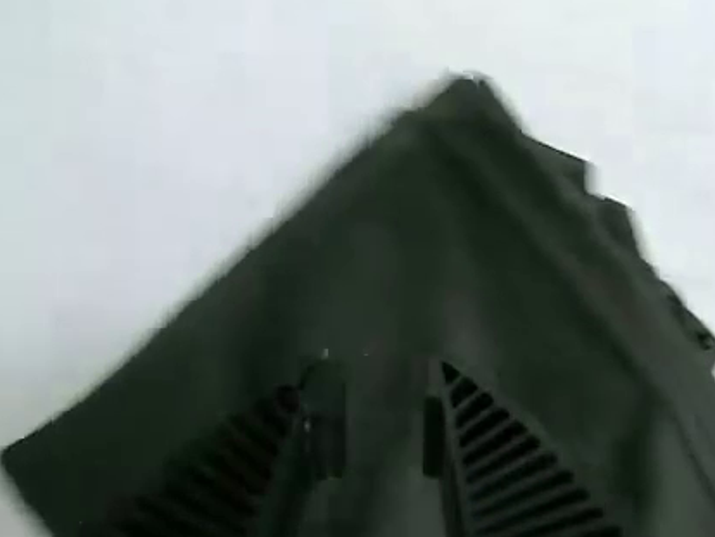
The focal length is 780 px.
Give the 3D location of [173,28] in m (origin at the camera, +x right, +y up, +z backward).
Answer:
(-0.059, 0.077, -0.254)

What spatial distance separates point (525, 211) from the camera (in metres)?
0.230

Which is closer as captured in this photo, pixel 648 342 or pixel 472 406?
pixel 472 406

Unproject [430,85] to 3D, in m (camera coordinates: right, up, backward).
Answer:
(0.023, 0.058, -0.245)

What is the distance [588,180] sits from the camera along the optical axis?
0.777 feet

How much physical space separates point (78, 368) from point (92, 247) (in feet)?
0.126

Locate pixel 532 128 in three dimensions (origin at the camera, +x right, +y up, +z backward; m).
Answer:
(0.054, 0.043, -0.241)

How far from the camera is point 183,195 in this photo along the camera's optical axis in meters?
0.250

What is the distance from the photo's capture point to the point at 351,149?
24.6 cm

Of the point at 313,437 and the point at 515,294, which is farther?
the point at 515,294

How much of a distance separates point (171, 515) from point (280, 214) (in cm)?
15.9

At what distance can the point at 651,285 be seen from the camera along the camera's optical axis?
0.228 meters

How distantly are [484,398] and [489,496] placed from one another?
0.074 ft

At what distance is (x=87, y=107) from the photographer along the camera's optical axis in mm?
255

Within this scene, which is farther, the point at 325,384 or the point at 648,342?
the point at 648,342

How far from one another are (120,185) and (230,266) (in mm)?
46

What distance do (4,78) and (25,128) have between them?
0.018m

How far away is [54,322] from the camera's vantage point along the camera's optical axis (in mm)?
251

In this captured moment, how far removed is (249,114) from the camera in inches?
9.85

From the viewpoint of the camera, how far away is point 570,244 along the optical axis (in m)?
0.227

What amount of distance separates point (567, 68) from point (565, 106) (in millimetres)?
12
